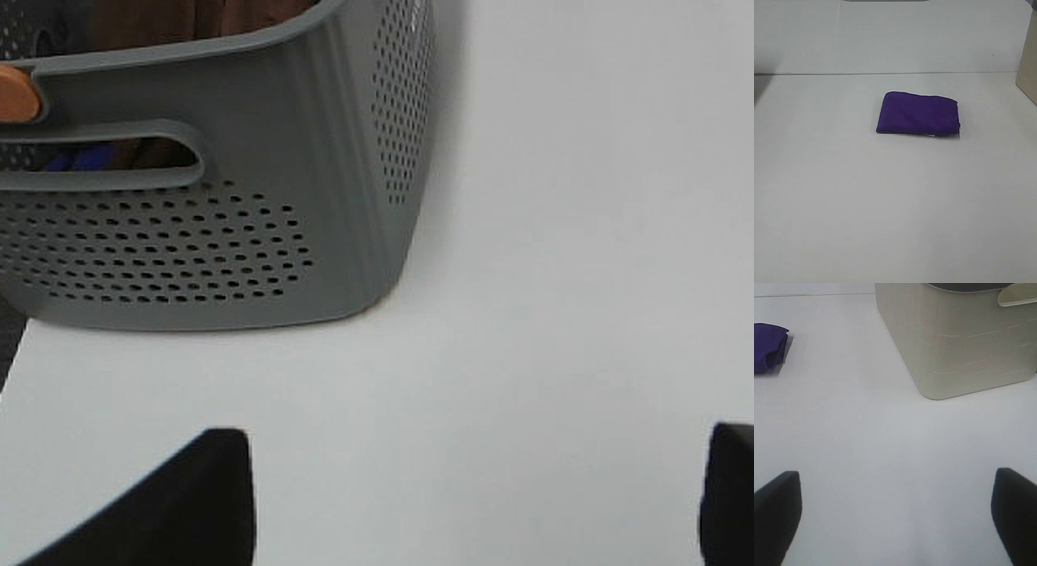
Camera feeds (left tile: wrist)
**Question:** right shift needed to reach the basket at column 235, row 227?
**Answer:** nope

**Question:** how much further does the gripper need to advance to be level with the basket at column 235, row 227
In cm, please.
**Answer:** around 27.2 centimetres

